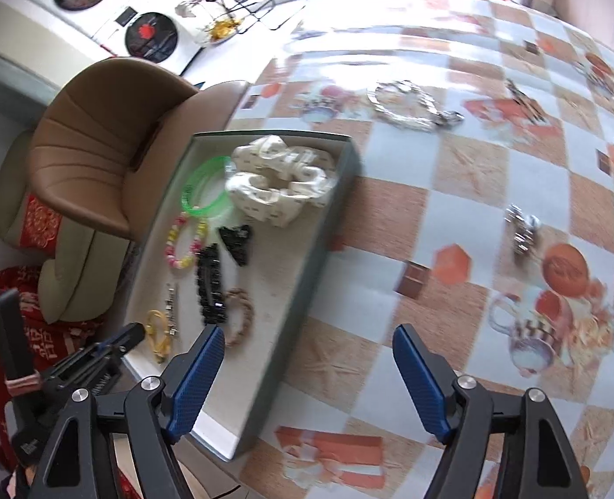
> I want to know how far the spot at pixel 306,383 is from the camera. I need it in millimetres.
199 millimetres.
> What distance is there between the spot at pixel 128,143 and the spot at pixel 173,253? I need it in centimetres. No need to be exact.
70 centimetres.
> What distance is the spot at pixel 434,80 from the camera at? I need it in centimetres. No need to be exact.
22 centimetres.
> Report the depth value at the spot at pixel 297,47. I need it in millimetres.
321 millimetres.
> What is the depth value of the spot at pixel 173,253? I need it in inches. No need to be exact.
11 inches.
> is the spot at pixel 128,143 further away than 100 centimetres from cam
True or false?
False.
